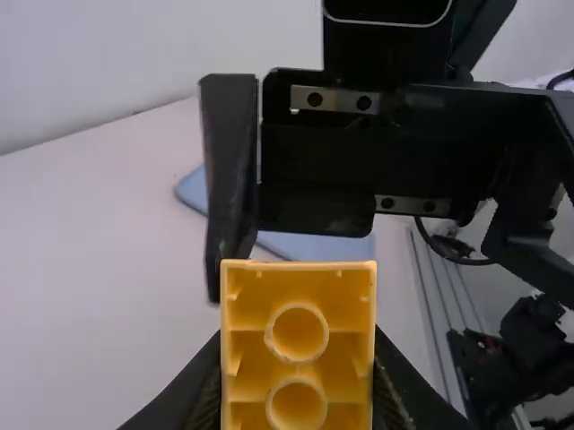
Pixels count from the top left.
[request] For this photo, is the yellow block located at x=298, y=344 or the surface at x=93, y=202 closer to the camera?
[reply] That's the yellow block located at x=298, y=344.
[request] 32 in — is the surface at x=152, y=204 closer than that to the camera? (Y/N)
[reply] Y.
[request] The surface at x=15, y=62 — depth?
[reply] I'd say 42.1 cm.
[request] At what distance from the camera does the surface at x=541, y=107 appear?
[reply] That's 12.1 cm.
